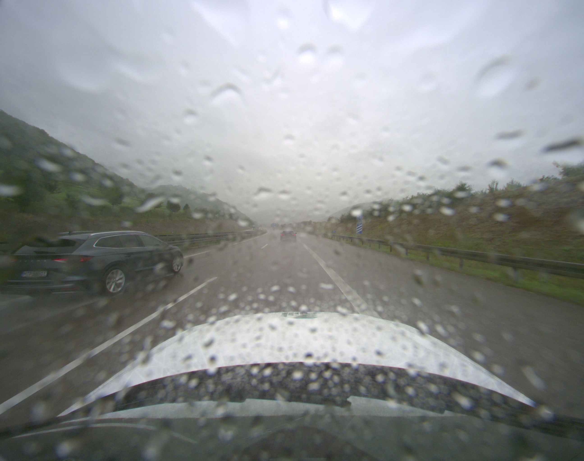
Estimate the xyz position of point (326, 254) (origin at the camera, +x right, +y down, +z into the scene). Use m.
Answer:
(4.99, 4.18, 36.10)

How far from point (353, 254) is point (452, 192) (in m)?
11.4

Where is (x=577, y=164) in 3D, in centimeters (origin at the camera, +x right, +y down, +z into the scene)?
(2389, -539, 1852)

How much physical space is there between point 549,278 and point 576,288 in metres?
0.93

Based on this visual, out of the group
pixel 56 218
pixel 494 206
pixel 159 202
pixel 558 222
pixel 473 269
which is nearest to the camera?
pixel 473 269

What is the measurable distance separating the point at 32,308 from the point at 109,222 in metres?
52.4

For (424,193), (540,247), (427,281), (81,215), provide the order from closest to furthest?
(427,281) < (540,247) < (424,193) < (81,215)

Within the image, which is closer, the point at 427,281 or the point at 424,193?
the point at 427,281

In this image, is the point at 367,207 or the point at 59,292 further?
the point at 367,207

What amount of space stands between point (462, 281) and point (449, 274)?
874mm

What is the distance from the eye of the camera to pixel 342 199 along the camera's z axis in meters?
25.3

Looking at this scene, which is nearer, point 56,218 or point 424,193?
point 424,193

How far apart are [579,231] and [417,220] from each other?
1523cm

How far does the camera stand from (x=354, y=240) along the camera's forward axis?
2515 centimetres

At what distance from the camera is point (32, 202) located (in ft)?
99.0

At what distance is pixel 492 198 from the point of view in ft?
57.2

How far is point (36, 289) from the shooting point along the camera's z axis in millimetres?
3724

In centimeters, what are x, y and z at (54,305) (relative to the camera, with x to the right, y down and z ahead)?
(-444, 138, 402)

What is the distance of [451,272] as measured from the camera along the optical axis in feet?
23.8

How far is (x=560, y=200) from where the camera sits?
1156 centimetres

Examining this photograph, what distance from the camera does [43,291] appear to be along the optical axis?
3.85m

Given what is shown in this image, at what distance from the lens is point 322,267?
883 cm

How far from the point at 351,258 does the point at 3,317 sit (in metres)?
24.4
